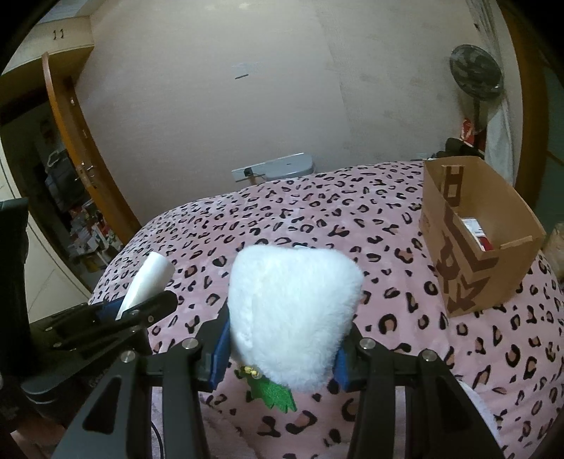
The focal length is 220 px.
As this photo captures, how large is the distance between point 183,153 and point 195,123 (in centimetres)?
24.8

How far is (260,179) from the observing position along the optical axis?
4.668 feet

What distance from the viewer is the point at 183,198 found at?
160.7cm

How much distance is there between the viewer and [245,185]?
4.860ft

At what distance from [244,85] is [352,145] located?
2.486 feet

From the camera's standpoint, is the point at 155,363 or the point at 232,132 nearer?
the point at 155,363

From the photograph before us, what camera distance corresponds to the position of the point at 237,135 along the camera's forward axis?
124.5 centimetres

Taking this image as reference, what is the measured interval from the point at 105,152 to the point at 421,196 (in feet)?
7.213

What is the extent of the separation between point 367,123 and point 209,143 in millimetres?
1023

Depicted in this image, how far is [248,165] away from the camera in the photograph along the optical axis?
4.539 feet

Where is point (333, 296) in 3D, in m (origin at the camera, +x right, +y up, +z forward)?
(0.021, -0.020, 0.080)

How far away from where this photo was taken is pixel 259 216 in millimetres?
605

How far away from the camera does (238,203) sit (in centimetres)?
71.9

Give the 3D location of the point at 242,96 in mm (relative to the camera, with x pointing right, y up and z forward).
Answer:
(-208, 885, 1074)

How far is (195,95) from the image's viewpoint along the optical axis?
3.511 ft

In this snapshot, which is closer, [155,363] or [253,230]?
[155,363]

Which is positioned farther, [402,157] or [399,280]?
[402,157]

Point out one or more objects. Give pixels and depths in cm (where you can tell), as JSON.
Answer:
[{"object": "white plush toy", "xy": [294, 310], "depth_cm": 8.2}, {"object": "cardboard box", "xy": [494, 254]}]
